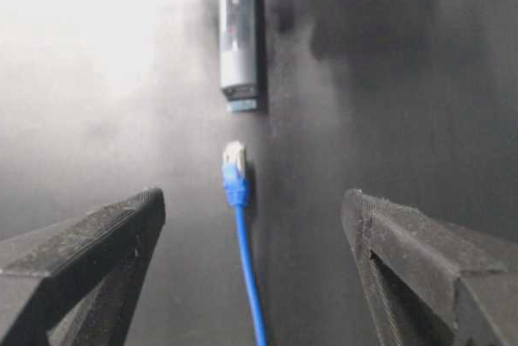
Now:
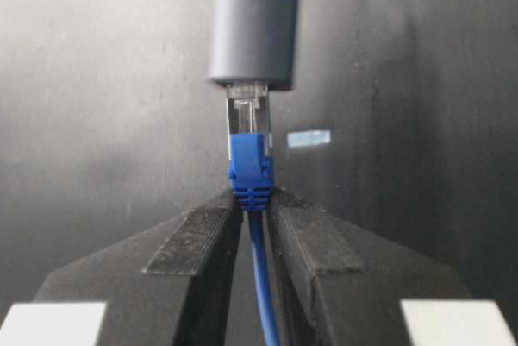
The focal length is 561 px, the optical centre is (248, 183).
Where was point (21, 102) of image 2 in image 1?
[36, 83]
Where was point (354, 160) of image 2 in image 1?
[271, 117]
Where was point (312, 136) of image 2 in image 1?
[242, 102]
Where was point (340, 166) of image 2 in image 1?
[262, 121]
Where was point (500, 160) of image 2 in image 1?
[367, 114]
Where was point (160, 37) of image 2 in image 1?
[136, 36]
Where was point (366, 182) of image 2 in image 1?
[279, 131]
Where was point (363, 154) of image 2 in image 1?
[277, 112]
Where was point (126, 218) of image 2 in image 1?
[113, 161]
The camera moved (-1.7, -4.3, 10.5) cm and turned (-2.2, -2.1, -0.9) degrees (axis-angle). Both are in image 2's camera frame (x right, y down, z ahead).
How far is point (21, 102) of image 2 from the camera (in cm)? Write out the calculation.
In image 1: (36, 83)
Lens distortion: small
With the camera's turn undone = (36, 83) rotated by (2.2, 2.1, 0.9) degrees = (59, 59)
Parallax in y = 59 - 102 = -43 px
Pixels from centre = 59 - 183 = -124 px
Depth = (focal length * move down - pixels from centre * move ahead) / parallax = (561 * (-4.3) - (-124) * 10.5) / (-43) = (-2412.3 - (-1302)) / (-43) = -1110.3 / (-43) = 25.8 cm
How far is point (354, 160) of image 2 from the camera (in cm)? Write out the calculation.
In image 1: (271, 117)
Lens distortion: small
With the camera's turn undone = (271, 117) rotated by (2.2, 2.1, 0.9) degrees = (293, 95)
Parallax in y = 95 - 160 = -65 px
Pixels from centre = 95 - 183 = -88 px
Depth = (focal length * move down - pixels from centre * move ahead) / parallax = (561 * (-4.3) - (-88) * 10.5) / (-65) = (-2412.3 - (-924)) / (-65) = -1488.3 / (-65) = 22.9 cm
